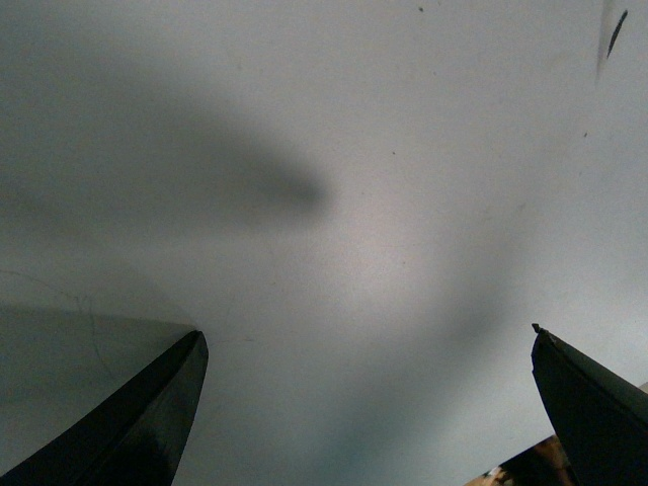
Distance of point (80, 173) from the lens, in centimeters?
7.6

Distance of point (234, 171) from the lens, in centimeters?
9.0

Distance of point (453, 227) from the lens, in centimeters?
13.4

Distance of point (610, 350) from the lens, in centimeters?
26.7

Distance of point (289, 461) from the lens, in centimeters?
14.0

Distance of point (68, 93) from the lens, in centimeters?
7.0

